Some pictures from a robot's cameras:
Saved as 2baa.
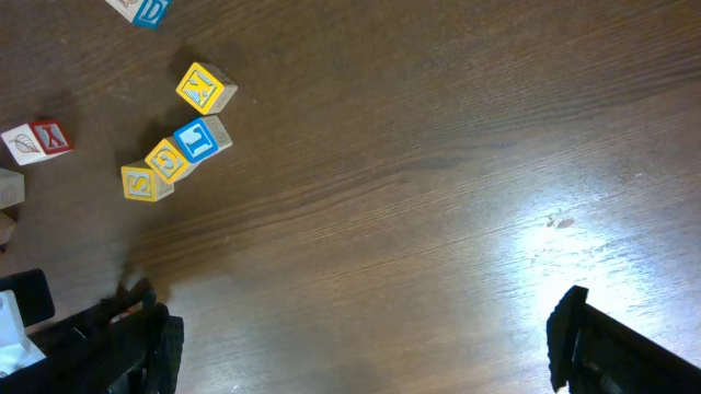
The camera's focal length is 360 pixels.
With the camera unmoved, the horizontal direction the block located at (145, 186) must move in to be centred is right.
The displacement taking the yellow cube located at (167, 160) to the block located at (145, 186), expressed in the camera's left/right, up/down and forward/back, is 2.5 cm to the left, 2.2 cm down and 1.0 cm forward.
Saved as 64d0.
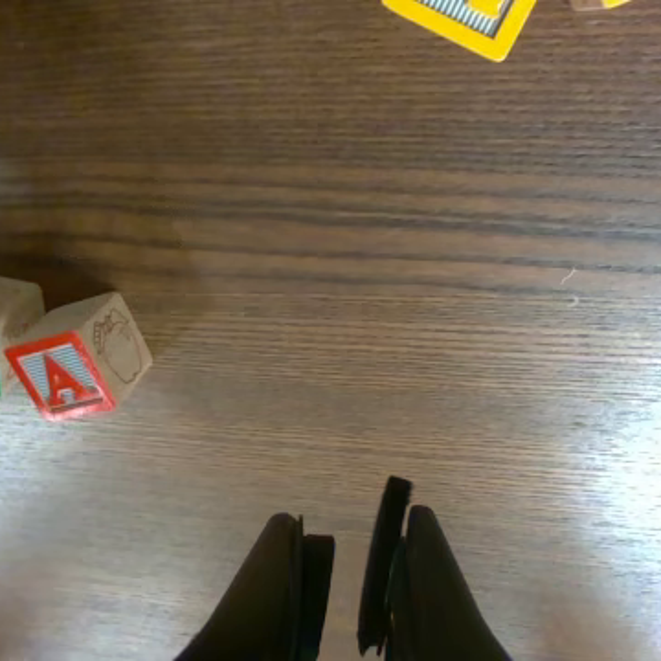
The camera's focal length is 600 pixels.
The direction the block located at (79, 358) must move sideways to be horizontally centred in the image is right.
